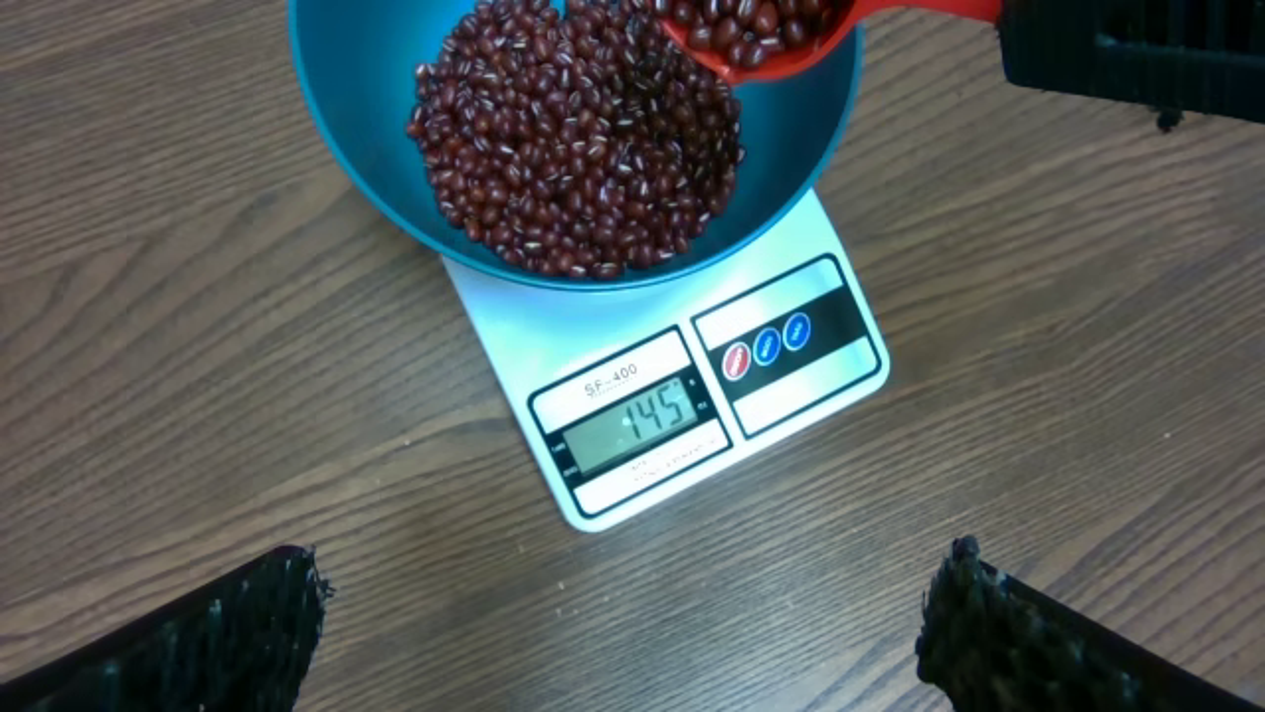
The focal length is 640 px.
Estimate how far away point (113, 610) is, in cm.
25.2
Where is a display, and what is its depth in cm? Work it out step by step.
Position in the image: (635, 424)
Edges: (572, 452), (689, 398)
Apparent span = sqrt((689 - 572)**2 + (452 - 398)**2) = 129 px
Actual span ~ 5.2 cm
Depth = focal length * actual span / apparent span = 640 * 5.2 / 129 = 25.8 cm
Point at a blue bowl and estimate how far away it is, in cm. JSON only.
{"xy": [362, 40], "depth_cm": 21.1}
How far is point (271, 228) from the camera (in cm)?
27.3
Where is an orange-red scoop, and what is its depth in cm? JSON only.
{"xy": [787, 62], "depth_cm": 14.8}
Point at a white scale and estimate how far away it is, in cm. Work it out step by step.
Position in the image: (661, 376)
Edges: (511, 402), (841, 249)
Apparent span = sqrt((841 - 511)**2 + (402 - 249)**2) = 364 px
Actual span ~ 15.1 cm
Depth = focal length * actual span / apparent span = 640 * 15.1 / 364 = 26.5 cm
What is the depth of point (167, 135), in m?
0.273
